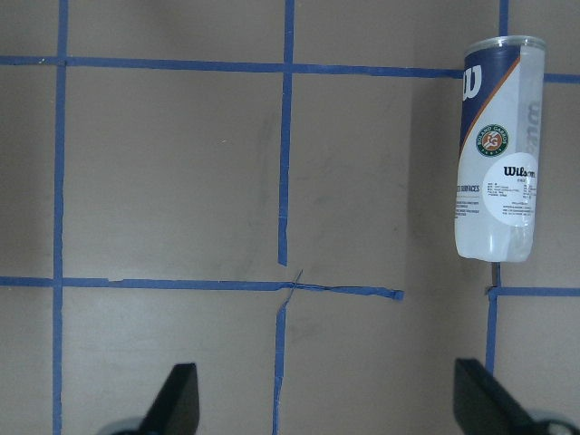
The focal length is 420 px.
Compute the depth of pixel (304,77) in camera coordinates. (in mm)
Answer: 457 millimeters
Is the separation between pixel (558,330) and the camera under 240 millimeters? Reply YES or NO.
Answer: NO
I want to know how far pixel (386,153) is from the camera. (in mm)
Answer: 463 millimeters
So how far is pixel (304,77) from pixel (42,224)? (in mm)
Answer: 326 millimeters
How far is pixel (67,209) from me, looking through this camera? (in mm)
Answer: 455 millimeters
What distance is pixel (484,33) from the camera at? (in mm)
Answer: 460 millimeters
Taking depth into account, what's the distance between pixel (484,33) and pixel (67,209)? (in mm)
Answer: 494 millimeters
